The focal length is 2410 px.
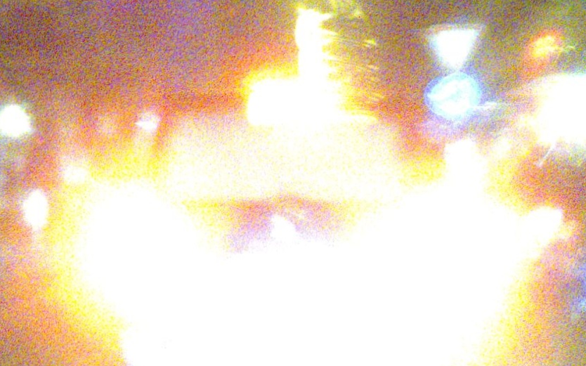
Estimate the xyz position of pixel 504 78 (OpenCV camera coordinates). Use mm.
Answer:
(3310, -1628, 37522)

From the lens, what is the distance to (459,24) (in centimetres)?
3751

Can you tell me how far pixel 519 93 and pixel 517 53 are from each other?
621 millimetres

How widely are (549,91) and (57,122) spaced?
3728cm

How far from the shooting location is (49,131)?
72.9 m

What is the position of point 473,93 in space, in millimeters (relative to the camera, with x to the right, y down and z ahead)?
(2821, -1388, 37525)

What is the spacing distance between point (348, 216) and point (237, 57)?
3.48 feet

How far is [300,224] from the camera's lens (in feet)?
42.6

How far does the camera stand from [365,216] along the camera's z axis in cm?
1298

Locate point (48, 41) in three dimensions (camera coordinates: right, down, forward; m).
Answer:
(-7.25, -4.19, 71.73)

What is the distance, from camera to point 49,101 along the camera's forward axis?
72.6m

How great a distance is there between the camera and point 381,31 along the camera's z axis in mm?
37574

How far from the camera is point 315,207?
13021 mm

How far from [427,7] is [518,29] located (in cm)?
147

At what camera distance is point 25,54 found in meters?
71.1

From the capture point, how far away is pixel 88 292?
1304 centimetres

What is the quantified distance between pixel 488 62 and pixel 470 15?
0.80 meters
